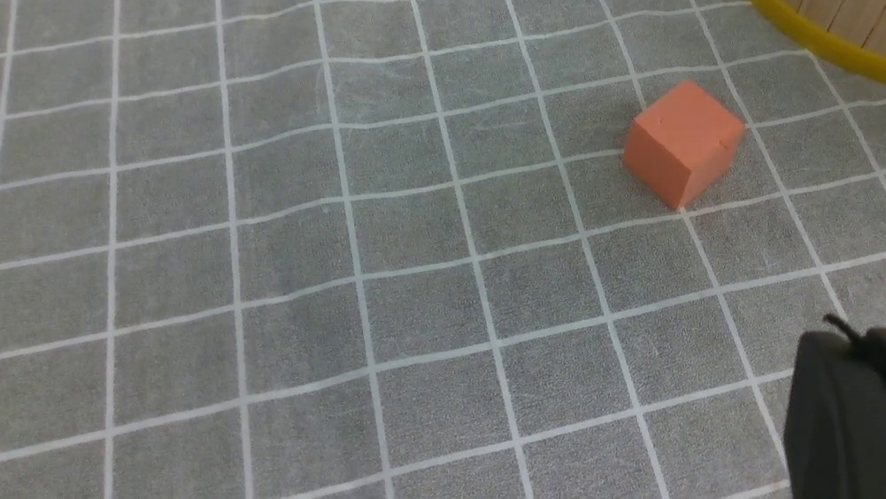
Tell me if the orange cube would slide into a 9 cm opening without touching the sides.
yes
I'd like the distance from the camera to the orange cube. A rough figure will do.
33 cm
